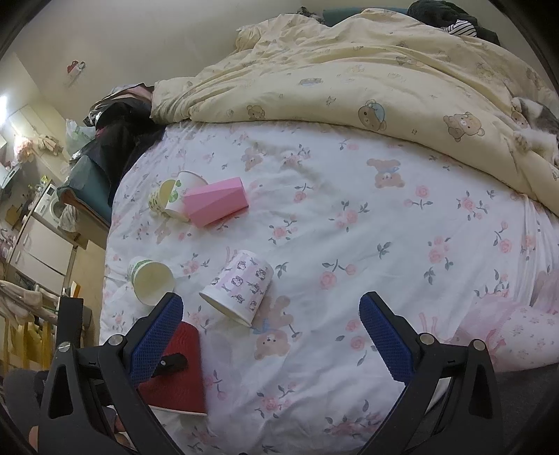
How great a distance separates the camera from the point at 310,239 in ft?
0.918

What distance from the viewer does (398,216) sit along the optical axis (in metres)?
0.235

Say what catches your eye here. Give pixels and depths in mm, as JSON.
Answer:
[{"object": "yellow bear-print duvet", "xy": [349, 70], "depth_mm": 372}]

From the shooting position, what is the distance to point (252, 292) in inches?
8.72

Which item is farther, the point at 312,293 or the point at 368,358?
the point at 312,293

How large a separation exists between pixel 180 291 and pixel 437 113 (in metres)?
0.484

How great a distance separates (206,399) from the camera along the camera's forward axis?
0.652 feet

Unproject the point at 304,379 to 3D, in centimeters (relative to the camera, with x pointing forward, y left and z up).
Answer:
(18.2, -3.4, -14.9)

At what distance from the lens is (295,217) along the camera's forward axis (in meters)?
0.309

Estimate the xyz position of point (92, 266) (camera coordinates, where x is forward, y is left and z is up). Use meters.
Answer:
(1.434, 1.610, -0.299)

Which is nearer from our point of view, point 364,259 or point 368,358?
point 368,358

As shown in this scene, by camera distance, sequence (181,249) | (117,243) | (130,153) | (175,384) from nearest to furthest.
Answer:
(175,384) → (181,249) → (117,243) → (130,153)

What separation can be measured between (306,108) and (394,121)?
17.6cm

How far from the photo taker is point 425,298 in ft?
0.566

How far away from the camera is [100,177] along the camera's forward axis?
545mm

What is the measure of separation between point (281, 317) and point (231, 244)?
0.466ft

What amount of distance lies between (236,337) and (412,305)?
8.11 inches

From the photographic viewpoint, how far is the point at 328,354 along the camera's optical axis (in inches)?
7.47
